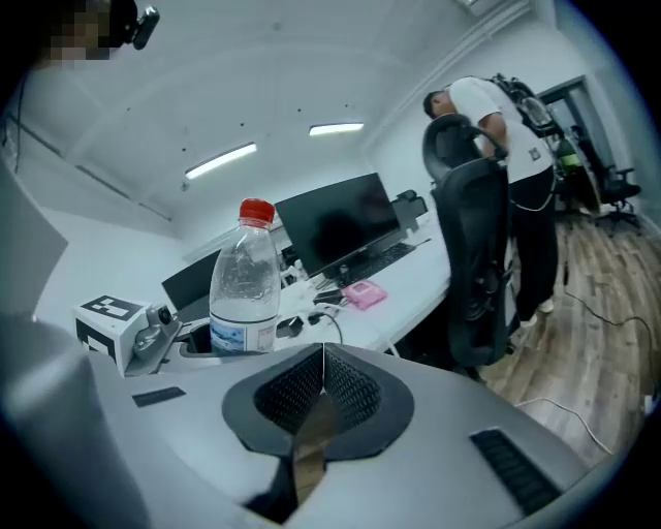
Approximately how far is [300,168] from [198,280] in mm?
3186

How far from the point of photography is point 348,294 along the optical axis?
494 millimetres

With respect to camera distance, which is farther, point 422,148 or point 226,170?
point 226,170

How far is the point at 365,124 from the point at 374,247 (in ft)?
12.94

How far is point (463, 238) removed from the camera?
9.92 inches

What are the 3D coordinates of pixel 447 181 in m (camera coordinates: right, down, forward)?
(0.217, -0.156, 0.222)

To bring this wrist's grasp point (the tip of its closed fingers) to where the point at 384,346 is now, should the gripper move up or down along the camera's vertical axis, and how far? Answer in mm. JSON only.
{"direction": "down", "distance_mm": 118}

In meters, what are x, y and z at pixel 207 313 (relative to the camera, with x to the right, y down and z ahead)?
(-0.637, 0.246, 0.685)

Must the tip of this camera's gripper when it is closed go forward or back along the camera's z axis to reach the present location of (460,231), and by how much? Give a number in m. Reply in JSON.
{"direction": "forward", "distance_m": 0.139}

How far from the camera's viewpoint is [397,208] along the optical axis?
94.7cm

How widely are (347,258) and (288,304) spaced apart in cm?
40.6

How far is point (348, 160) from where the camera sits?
3378 mm

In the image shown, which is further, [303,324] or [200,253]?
[200,253]

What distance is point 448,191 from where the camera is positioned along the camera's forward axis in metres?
0.23

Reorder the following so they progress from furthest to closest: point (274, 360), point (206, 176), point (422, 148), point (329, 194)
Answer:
point (206, 176) → point (329, 194) → point (422, 148) → point (274, 360)

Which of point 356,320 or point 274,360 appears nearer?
point 274,360

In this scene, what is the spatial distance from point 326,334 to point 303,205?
1.751 feet

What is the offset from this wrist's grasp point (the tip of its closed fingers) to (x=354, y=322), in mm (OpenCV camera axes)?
(76, 92, 282)

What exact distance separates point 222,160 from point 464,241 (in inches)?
111.06

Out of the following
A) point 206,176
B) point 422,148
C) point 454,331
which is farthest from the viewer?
point 206,176

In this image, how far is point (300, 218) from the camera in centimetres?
65.8

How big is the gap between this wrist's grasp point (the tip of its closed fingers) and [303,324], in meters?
0.34

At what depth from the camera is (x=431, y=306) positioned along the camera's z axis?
350 millimetres

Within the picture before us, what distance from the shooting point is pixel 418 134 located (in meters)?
2.19

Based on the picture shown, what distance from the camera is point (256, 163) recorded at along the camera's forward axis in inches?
108.98

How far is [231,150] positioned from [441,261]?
8.965ft

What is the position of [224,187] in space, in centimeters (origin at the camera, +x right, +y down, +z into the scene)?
(-211.2, -162.3, 265.2)
